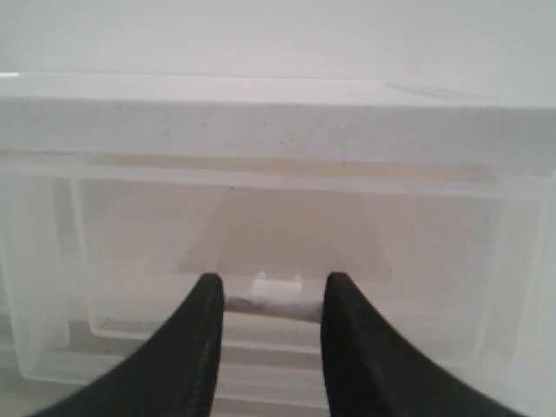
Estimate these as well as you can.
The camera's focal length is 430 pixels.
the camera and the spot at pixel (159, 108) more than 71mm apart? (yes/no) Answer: yes
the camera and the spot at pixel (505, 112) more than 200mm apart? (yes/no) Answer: no
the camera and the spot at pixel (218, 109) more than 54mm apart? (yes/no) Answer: yes
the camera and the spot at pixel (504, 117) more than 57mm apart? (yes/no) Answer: yes
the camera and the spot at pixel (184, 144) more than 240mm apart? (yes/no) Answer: no
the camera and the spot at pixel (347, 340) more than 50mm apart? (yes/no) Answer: yes
